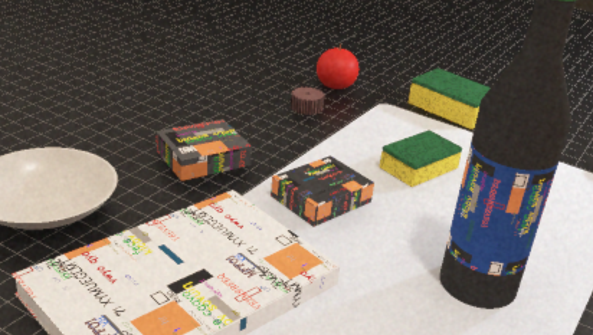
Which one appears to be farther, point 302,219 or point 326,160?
point 326,160

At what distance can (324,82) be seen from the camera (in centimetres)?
104.2

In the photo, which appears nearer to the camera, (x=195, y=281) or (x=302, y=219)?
(x=195, y=281)

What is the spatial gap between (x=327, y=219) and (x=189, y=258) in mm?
170

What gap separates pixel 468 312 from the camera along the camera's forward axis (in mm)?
638

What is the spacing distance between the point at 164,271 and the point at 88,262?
6.7 cm

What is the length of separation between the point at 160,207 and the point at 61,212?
98 millimetres

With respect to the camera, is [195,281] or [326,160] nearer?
[195,281]

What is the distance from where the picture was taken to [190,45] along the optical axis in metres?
1.163

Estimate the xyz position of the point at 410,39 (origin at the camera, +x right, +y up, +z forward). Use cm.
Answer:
(20.9, 23.4, 128.5)

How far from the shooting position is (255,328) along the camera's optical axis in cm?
59.8

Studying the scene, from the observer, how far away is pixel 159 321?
1.861ft

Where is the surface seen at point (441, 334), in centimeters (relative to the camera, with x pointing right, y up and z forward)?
(12.7, -14.7, 61.0)

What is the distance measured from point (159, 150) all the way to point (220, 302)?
299 mm

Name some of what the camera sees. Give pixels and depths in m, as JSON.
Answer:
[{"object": "box", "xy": [321, 190], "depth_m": 0.751}, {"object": "gear", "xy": [307, 101], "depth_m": 0.962}, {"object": "sponge", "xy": [448, 97], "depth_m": 0.983}]

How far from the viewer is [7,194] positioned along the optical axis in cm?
73.7

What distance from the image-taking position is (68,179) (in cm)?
76.8

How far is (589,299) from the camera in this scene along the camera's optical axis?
0.669 metres
